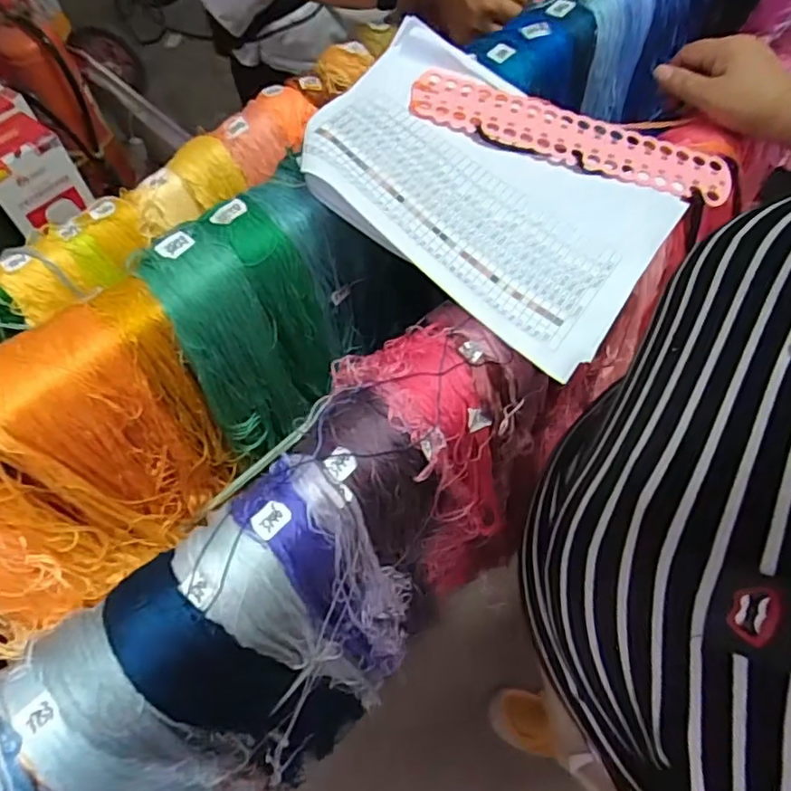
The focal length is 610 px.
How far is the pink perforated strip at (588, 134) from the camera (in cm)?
55.9
